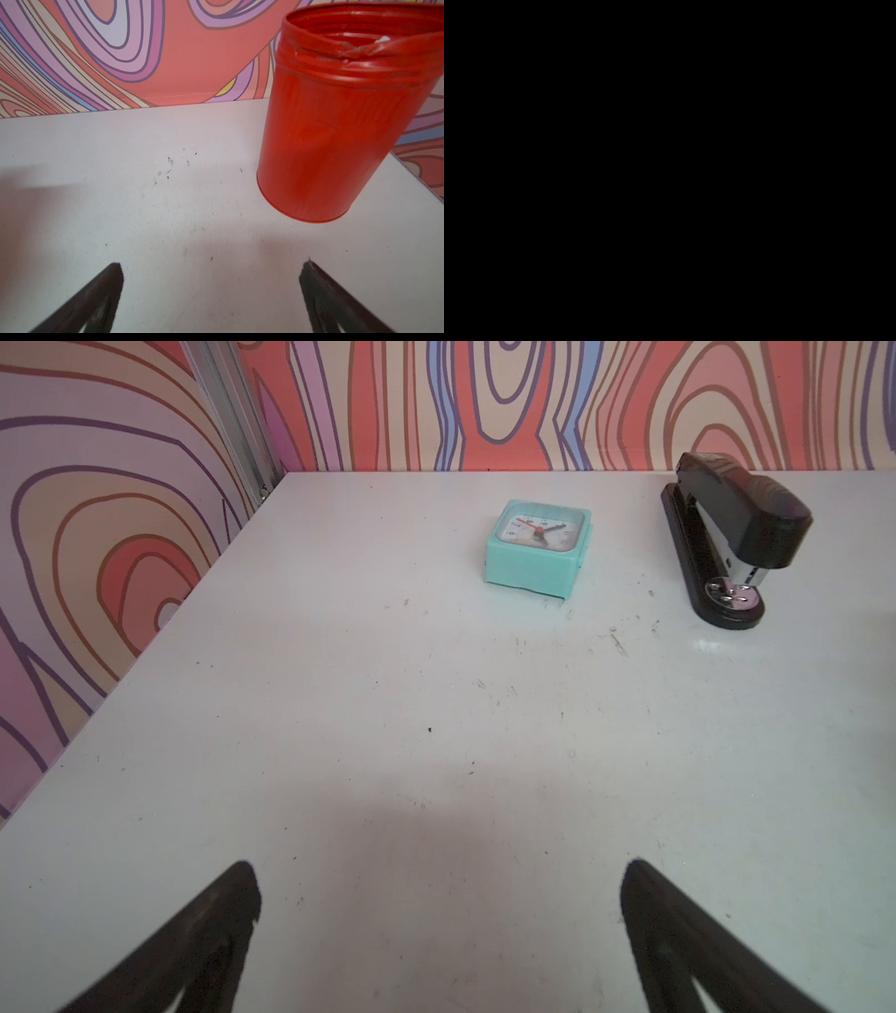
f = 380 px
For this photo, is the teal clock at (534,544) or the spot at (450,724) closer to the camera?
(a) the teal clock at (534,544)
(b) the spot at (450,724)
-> b
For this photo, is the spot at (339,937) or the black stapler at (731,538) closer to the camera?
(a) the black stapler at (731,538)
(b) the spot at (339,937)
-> b
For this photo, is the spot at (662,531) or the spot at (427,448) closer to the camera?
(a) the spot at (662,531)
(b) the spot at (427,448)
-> a
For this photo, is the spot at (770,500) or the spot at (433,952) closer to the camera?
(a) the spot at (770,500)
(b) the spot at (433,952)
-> b
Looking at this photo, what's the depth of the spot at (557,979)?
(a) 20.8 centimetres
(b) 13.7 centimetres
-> b
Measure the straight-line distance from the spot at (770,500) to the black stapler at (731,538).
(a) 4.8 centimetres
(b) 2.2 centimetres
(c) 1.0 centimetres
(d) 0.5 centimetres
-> b
